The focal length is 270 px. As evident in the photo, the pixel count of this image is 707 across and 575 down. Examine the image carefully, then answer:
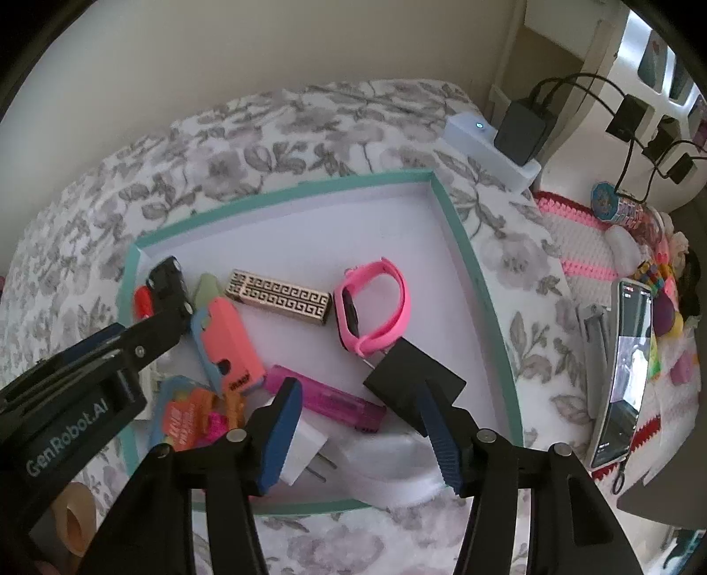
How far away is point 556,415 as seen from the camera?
170mm

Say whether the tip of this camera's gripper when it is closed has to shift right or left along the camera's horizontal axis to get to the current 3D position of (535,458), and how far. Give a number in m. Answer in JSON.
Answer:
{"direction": "right", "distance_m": 0.054}

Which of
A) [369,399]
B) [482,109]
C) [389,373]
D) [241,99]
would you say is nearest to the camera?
[389,373]

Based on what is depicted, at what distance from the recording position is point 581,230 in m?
0.24

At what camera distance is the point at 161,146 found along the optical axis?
286mm

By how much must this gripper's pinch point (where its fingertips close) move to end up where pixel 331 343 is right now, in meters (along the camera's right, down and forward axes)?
(-0.020, -0.014, 0.060)

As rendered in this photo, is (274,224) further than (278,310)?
Yes

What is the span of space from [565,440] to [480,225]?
0.21 metres

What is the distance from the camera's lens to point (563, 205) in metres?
0.25

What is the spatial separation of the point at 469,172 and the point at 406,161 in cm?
7.0

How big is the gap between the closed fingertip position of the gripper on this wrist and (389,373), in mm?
33

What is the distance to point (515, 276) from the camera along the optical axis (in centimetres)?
20.8

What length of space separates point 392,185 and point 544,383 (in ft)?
0.69

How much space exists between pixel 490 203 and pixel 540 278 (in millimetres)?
89

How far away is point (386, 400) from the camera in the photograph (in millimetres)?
154

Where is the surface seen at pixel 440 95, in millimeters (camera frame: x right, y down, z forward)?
(126, -329, 304)

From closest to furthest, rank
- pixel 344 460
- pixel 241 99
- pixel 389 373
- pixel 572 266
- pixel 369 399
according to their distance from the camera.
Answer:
pixel 344 460, pixel 389 373, pixel 369 399, pixel 572 266, pixel 241 99

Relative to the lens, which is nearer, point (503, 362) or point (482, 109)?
point (503, 362)

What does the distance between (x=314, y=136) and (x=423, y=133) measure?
0.424 feet

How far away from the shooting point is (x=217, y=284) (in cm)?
19.5

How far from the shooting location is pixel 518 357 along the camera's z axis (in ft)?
0.61

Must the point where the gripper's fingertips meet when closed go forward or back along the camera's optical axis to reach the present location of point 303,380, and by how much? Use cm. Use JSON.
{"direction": "forward", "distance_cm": 4.2}

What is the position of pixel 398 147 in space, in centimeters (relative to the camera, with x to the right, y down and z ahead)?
(4.4, -17.8, 25.6)

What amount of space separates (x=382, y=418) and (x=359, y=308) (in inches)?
3.10

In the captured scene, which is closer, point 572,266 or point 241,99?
point 572,266

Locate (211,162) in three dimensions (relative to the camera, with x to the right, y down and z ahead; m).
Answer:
(-0.169, -0.172, 0.245)

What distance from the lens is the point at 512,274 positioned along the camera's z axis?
20.9 cm
